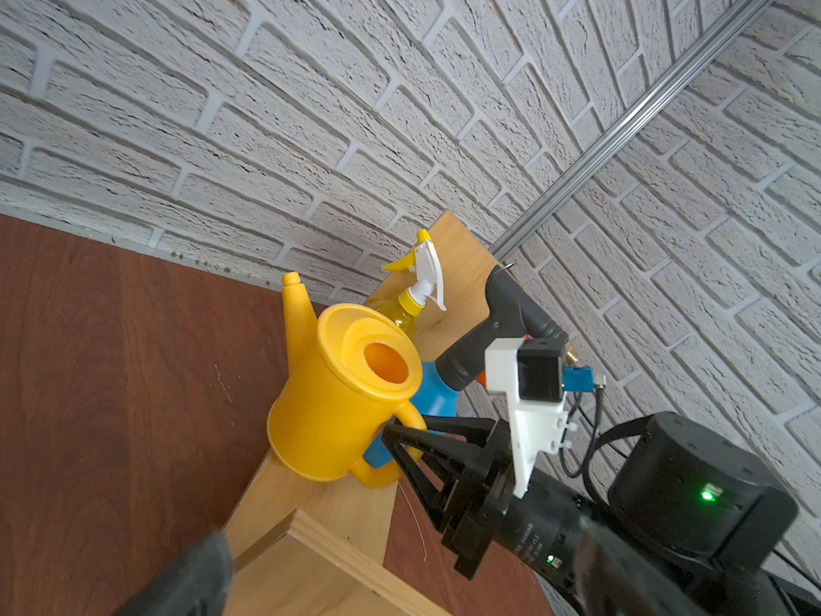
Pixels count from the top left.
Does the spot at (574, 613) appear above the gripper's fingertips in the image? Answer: no
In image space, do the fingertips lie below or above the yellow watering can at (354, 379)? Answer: below
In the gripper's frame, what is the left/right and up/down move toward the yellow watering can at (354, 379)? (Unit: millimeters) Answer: 38 millimeters to the left; 61 millimeters down
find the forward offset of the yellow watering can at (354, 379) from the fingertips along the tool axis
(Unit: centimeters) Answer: 16.3 centimeters
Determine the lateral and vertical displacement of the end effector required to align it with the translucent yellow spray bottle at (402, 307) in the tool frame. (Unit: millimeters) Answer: 6 millimeters to the left; 90 millimeters down
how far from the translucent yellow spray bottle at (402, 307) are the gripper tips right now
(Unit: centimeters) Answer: 36.4 centimeters
